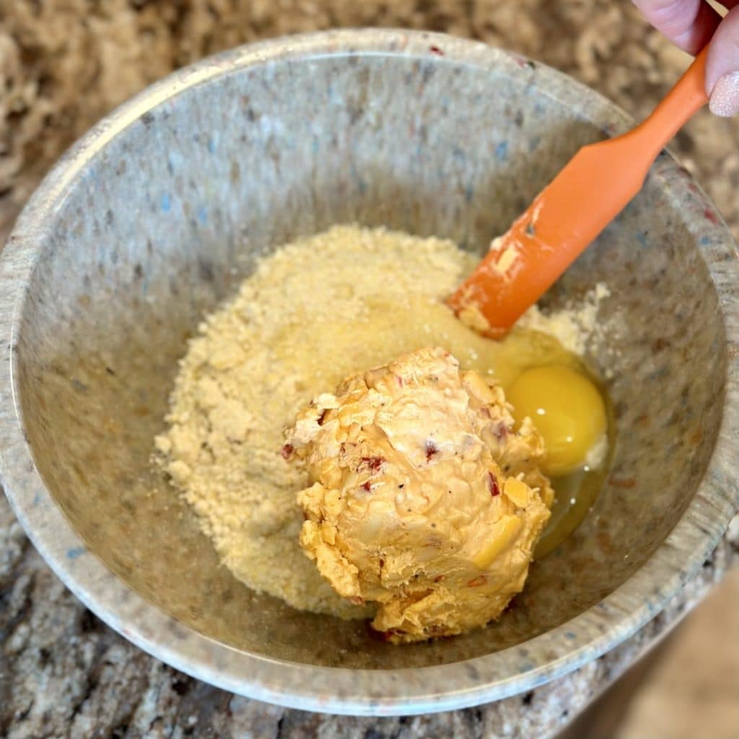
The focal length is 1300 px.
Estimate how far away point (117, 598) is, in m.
0.372
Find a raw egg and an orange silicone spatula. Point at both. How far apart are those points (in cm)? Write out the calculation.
Raw egg: pixel (561, 416), depth ≈ 46.8 cm
Orange silicone spatula: pixel (571, 212), depth ≈ 46.4 cm
Difference across the image ≈ 7.3 cm
Depth difference = 46.8 − 46.4 = 0.4 cm
Total distance = √(difference across the image² + depth difference²) = √(7.3² + 0.4²) = 7.3 cm
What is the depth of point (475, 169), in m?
0.503
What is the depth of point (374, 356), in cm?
48.2
